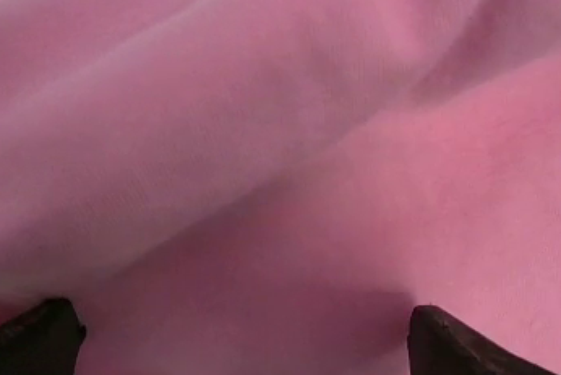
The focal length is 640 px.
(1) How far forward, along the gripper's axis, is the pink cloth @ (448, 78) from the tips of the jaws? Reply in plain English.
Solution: Depth-wise, along the approach, the pink cloth lies in front of the fingers by 2.9 centimetres.
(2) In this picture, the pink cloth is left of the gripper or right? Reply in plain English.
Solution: In this image, the pink cloth sits on the gripper's right.
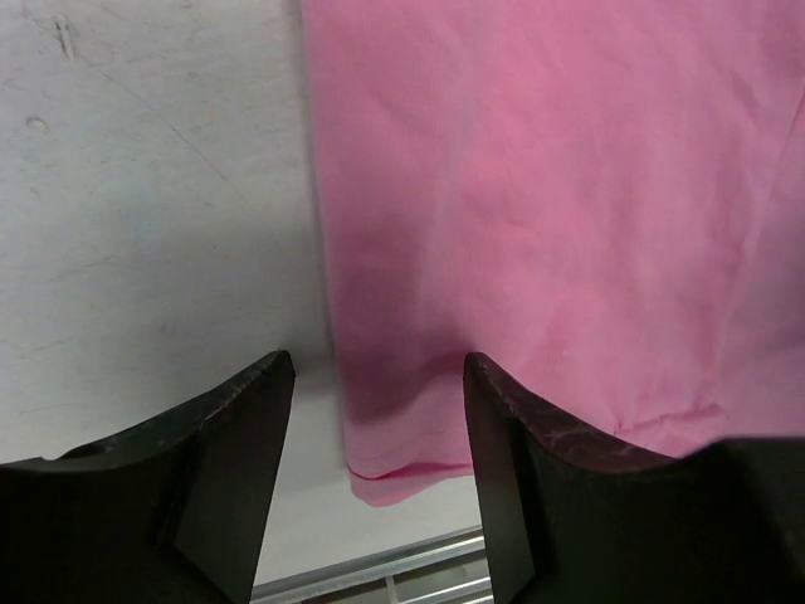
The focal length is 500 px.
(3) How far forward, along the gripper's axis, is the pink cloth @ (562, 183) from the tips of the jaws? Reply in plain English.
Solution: Depth-wise, along the approach, the pink cloth lies in front of the fingers by 3.2 centimetres.
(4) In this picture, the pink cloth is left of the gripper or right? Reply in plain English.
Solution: In this image, the pink cloth sits on the gripper's right.
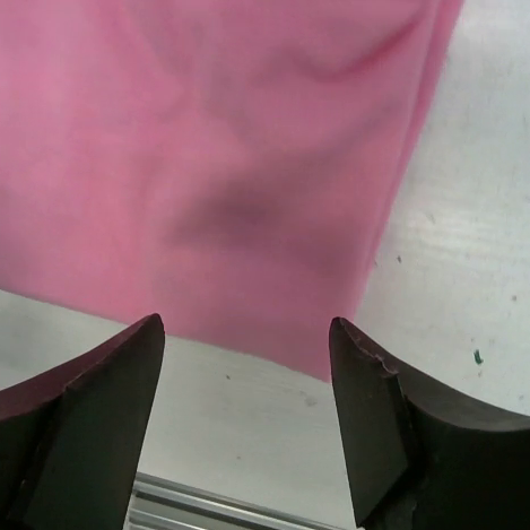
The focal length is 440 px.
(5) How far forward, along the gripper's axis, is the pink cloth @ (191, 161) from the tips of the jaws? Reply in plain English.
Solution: Depth-wise, along the approach, the pink cloth lies in front of the fingers by 8.1 centimetres.
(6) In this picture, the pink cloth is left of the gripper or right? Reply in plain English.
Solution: In this image, the pink cloth sits on the gripper's left.
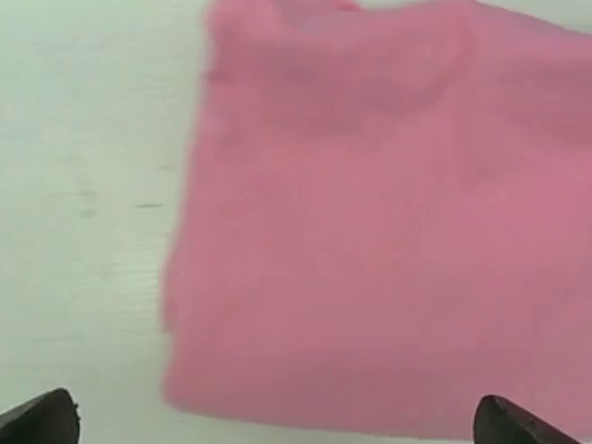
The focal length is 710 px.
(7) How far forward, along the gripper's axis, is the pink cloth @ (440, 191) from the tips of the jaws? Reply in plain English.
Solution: Depth-wise, along the approach, the pink cloth lies in front of the fingers by 20.1 centimetres.
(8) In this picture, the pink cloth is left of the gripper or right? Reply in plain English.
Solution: In this image, the pink cloth sits on the gripper's right.
